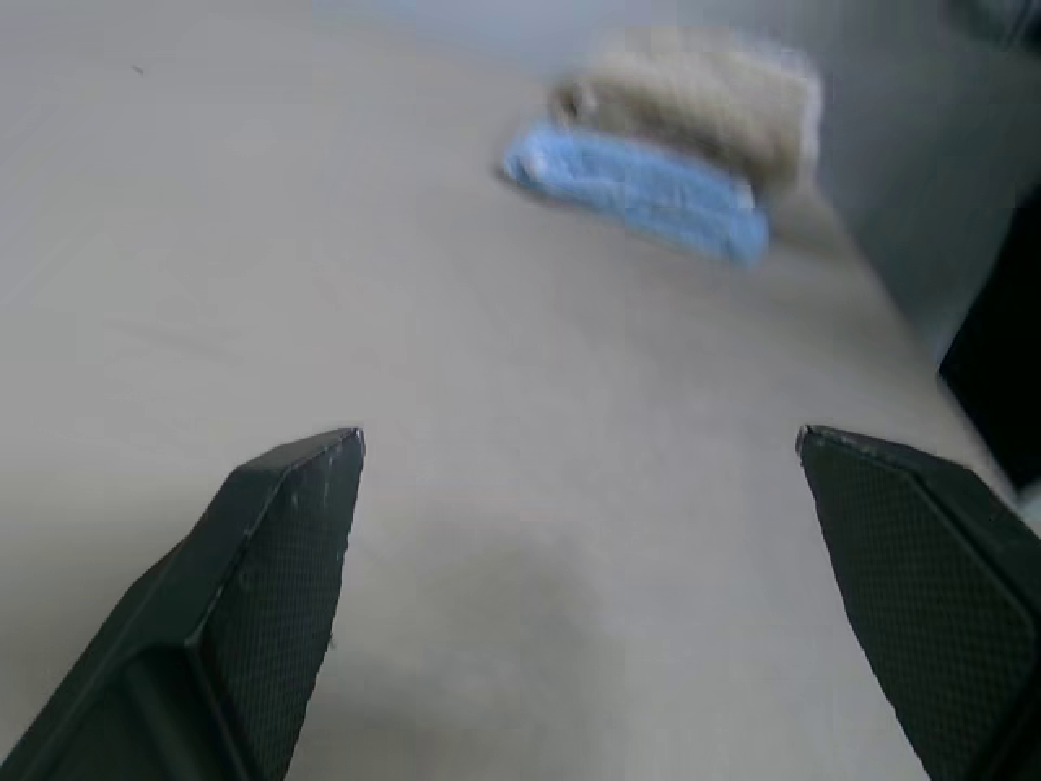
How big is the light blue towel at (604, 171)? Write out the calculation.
Actual size ~ 15.2 cm
Endpoints: (515, 138), (768, 232)
Apparent size = sqrt((768 - 515)**2 + (232 - 138)**2) = 270 px
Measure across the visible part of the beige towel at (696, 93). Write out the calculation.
Actual size ~ 12.9 cm
Endpoints: (593, 57), (817, 136)
Apparent size = sqrt((817 - 593)**2 + (136 - 57)**2) = 238 px
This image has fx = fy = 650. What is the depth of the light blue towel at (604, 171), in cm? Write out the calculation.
Distance = focal length * actual size / apparent size = 650 * 15.2 / 270 = 36.6 cm
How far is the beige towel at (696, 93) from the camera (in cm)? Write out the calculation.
Distance = focal length * actual size / apparent size = 650 * 12.9 / 238 = 35.2 cm
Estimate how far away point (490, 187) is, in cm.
34.7
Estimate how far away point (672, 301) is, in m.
0.291
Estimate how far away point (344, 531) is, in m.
0.094
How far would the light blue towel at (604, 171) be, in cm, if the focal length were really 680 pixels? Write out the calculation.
Distance = focal length * actual size / apparent size = 680 * 15.2 / 270 = 38.3 cm
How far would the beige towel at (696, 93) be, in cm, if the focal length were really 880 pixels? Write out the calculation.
Distance = focal length * actual size / apparent size = 880 * 12.9 / 238 = 47.7 cm
